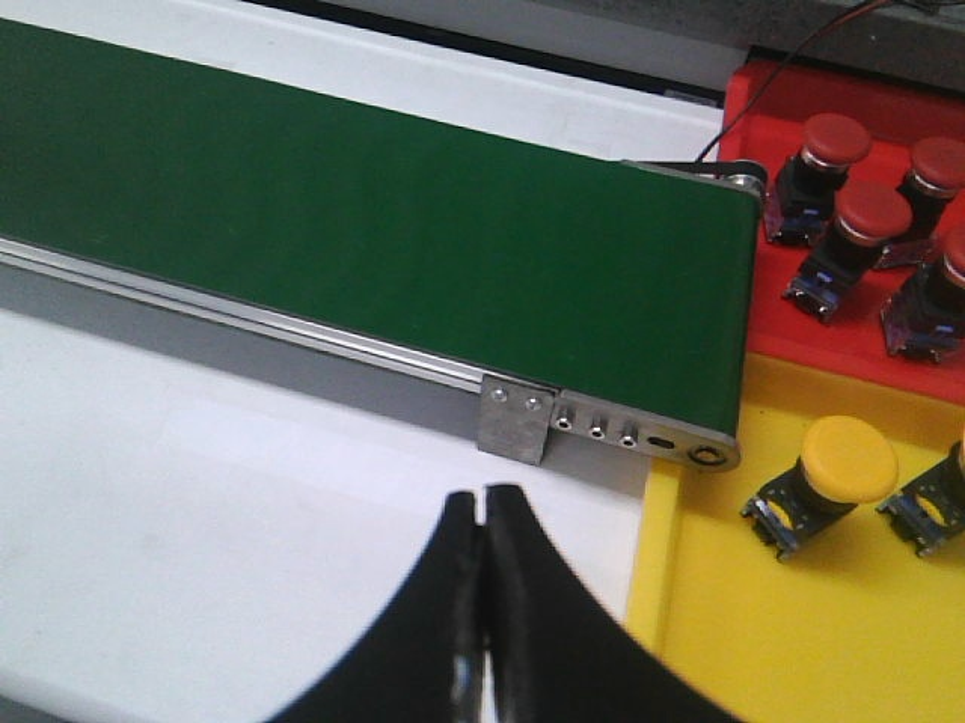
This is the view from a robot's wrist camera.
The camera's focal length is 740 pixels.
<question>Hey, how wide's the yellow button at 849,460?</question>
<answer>roughly 3.7 cm</answer>
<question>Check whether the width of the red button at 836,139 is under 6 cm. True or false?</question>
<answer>true</answer>
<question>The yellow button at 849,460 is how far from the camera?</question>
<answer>roughly 29.8 cm</answer>
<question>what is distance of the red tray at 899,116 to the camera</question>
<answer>roughly 51.0 cm</answer>
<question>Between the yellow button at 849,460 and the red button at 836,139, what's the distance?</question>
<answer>roughly 20.0 cm</answer>
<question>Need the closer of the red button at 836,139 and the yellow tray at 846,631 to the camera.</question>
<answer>the yellow tray</answer>
